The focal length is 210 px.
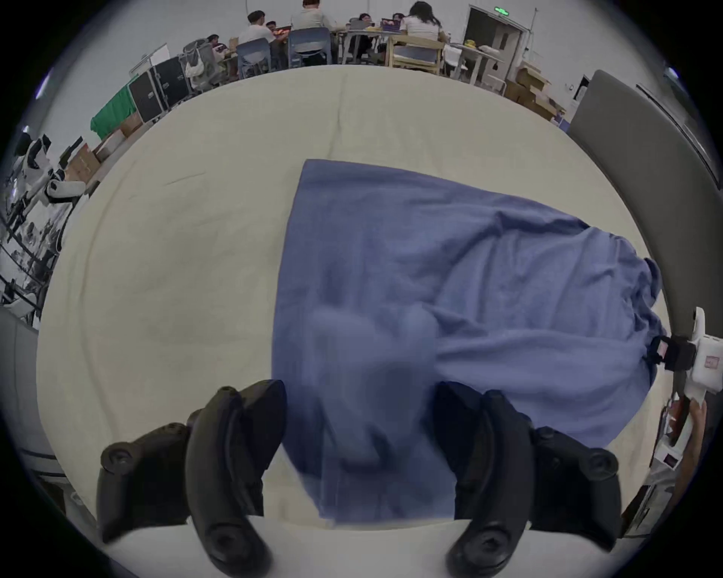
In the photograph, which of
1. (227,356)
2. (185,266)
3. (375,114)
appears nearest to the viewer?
(227,356)

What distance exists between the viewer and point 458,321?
5.27 inches

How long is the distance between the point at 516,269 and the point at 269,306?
0.204 metres

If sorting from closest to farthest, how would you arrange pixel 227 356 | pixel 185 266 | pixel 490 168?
pixel 227 356 → pixel 185 266 → pixel 490 168

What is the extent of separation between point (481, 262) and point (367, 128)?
0.771 feet

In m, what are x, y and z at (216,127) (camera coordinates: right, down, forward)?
(-0.276, -0.310, 0.266)

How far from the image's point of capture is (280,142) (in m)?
0.222

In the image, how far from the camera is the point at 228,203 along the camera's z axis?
0.176 metres

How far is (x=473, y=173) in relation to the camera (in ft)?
0.695

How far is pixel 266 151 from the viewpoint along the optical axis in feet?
0.700

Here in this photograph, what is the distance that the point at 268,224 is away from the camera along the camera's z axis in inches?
6.51

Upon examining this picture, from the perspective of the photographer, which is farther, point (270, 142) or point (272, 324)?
point (270, 142)

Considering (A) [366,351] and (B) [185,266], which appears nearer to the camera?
(A) [366,351]

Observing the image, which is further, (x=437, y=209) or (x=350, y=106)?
(x=350, y=106)

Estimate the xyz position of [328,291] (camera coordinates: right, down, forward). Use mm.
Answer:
(-22, 1, 143)

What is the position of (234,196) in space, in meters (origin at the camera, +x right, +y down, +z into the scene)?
(-0.129, -0.095, 0.180)

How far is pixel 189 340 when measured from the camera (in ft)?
0.405

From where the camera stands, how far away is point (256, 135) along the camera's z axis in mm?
235

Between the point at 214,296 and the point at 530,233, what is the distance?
0.299 metres

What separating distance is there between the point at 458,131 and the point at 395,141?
14.0 centimetres

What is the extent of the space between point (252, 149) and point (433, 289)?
0.908 feet

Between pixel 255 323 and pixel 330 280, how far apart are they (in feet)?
0.195

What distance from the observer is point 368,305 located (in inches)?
5.48
